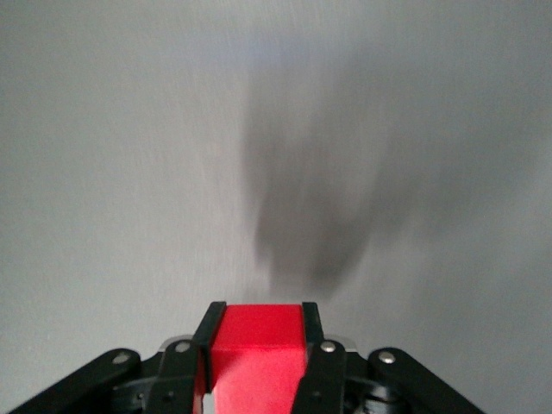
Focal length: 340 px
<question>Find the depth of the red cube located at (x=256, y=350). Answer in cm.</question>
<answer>Roughly 11.1 centimetres.</answer>
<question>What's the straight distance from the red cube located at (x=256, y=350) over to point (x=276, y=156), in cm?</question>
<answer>Roughly 9.4 centimetres.</answer>
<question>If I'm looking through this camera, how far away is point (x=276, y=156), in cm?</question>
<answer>Roughly 17.0 centimetres.</answer>
